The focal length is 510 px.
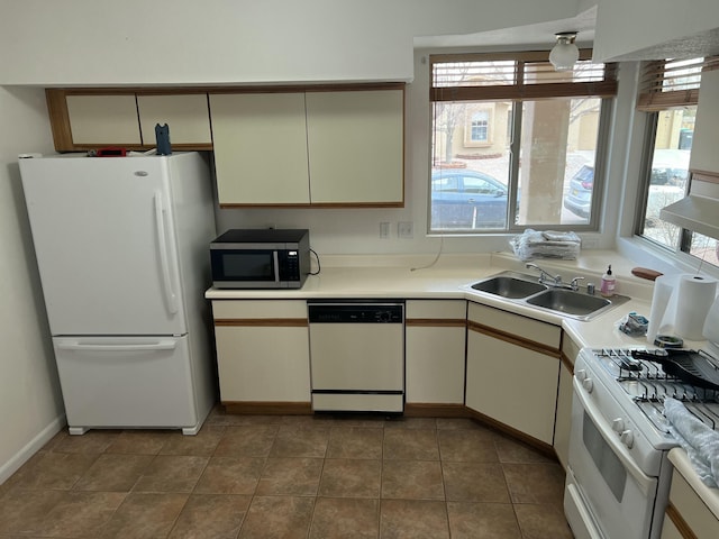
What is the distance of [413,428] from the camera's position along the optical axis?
9.98ft

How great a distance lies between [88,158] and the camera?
2615 millimetres

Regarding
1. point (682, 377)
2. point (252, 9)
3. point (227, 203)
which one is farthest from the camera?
point (227, 203)

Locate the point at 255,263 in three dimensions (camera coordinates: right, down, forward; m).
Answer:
(-0.60, -0.04, 2.94)

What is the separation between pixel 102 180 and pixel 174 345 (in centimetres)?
96

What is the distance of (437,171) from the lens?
11.0ft

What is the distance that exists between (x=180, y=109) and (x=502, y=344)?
223cm

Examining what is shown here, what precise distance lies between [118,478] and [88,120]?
6.55ft

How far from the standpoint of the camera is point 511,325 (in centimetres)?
266

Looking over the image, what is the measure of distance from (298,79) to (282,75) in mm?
84

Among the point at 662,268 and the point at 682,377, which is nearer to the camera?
the point at 682,377

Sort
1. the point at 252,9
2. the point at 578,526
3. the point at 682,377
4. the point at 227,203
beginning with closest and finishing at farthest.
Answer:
1. the point at 682,377
2. the point at 578,526
3. the point at 252,9
4. the point at 227,203

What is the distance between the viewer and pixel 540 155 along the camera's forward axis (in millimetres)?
3309

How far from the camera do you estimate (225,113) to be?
2.91m

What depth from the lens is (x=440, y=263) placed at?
11.1 ft

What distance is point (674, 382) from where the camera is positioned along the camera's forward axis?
1.80m

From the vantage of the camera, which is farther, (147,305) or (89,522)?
(147,305)

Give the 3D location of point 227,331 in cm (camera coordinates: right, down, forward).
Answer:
(-78, 37, 302)

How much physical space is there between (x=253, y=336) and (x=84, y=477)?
1125mm

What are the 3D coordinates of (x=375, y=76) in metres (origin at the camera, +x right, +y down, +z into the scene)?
(0.09, -1.01, 2.67)

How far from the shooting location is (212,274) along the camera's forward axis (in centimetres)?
296

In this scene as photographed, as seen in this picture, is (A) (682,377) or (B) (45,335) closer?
(A) (682,377)

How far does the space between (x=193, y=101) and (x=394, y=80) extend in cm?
115
